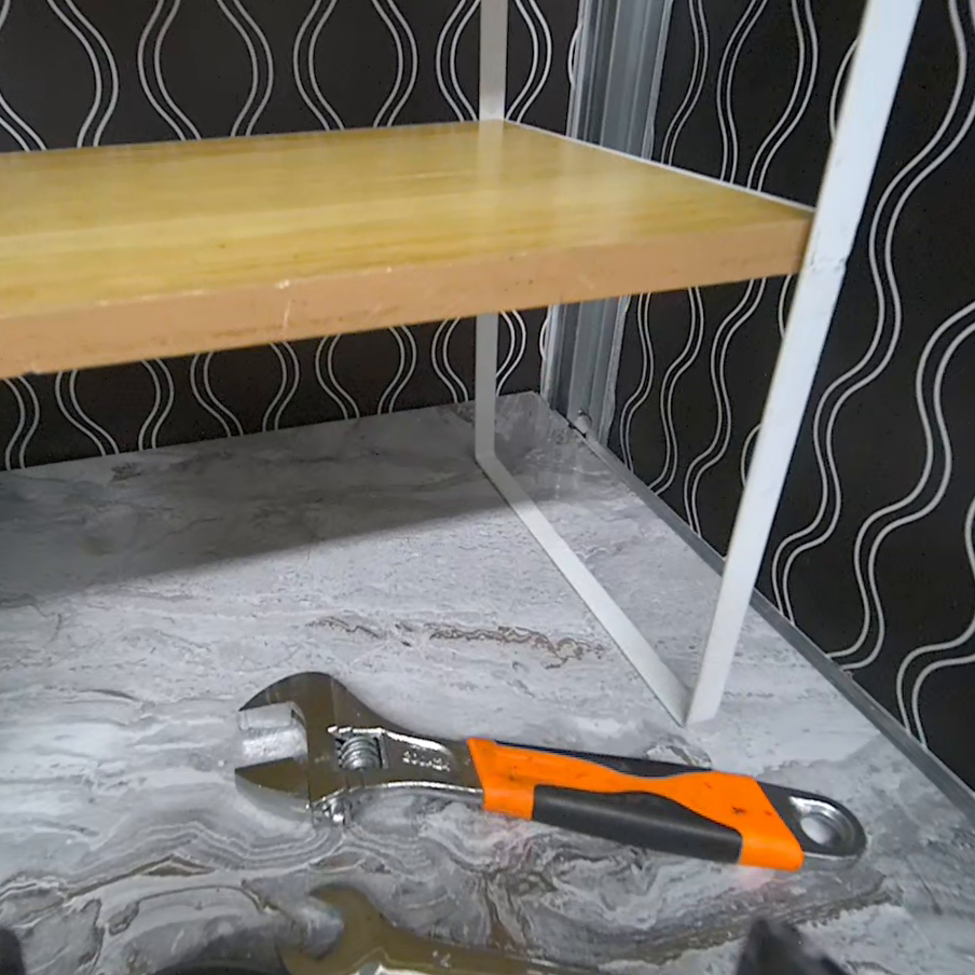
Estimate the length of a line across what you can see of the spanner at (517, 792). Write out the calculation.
Real size ≈ 16.0 cm
Edges: (303, 740), (805, 862)
Apparent size = √((805 − 303)² + (862 − 740)²) = 517 px
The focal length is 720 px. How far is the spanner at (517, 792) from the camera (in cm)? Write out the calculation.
Distance = focal length × real size / apparent size = 720 × 16.0 / 517 = 22.3 cm
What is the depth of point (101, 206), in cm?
20.0
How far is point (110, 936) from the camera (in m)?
0.210
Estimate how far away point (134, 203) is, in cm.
20.2
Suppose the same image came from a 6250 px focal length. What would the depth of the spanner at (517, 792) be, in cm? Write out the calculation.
Distance = focal length × real size / apparent size = 6250 × 16.0 / 517 = 193.4 cm
